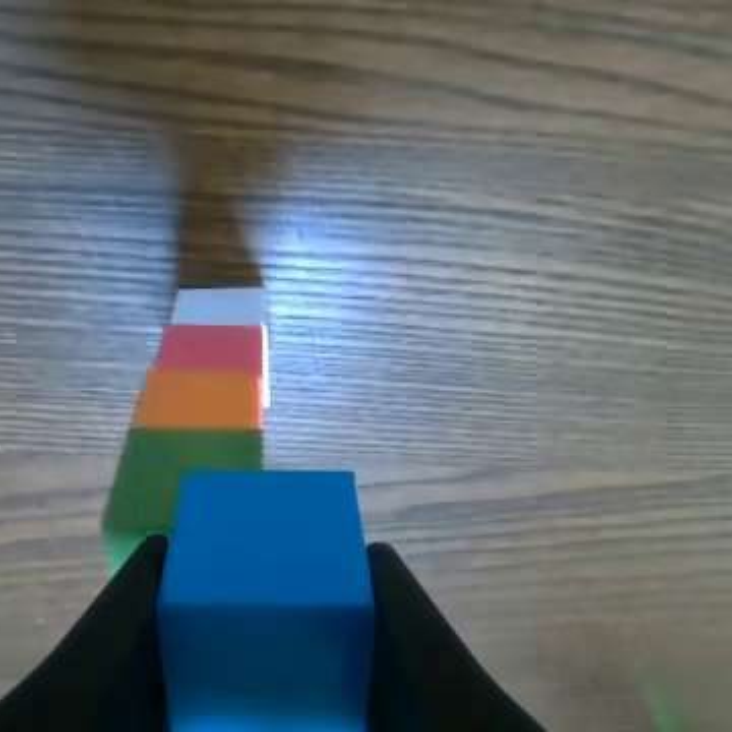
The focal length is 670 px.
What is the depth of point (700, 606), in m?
0.268
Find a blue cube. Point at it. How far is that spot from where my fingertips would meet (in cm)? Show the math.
Where the fingertips would meet: at (275, 577), depth ~ 9.9 cm
Blue cube: at (265, 590), depth ~ 7.7 cm
Forward = object depth - fingertip depth = 7.7 - 9.9 = -2.2 cm
Right of the fingertips ~ -0.1 cm
Down from the fingertips ~ -0.5 cm
Total distance = sqrt(forward**2 + right**2 + down**2) = sqrt((-2.2)**2 + (-0.1)**2 + (-0.5)**2) = 2.3 cm
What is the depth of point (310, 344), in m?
0.205
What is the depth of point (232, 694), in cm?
8.1
